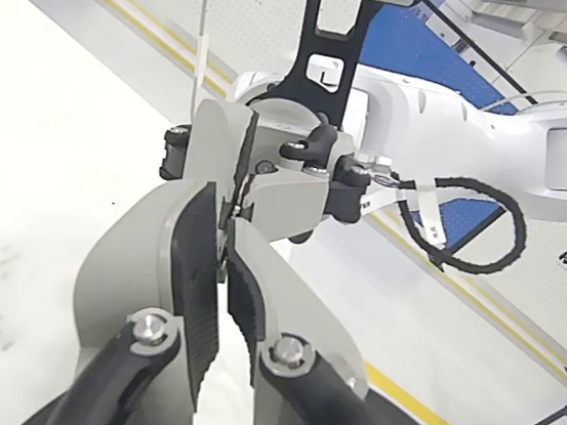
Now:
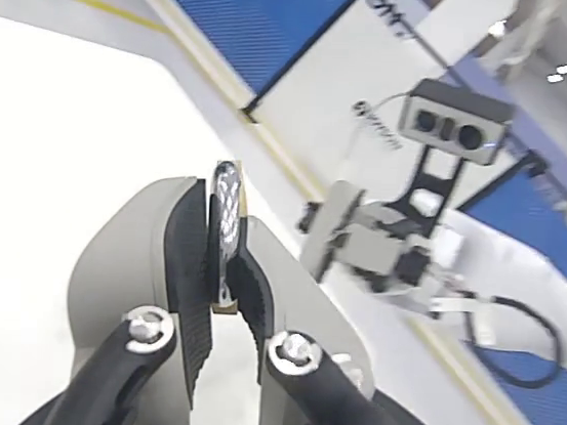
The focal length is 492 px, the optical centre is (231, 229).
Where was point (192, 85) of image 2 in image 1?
out of view
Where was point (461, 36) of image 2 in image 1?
out of view
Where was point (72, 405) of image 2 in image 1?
on the gripper
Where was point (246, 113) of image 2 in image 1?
out of view
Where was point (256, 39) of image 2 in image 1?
out of view
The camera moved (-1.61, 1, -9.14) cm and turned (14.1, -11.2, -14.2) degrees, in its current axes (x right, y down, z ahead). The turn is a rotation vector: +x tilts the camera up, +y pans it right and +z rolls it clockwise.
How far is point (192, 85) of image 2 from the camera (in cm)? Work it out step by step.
Same point in image 1: out of view, so can't triangulate
Depth by eye ≈ 322.2 cm
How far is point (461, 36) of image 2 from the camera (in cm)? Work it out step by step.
Same point in image 1: out of view, so can't triangulate
Depth by eye ≈ 531.2 cm
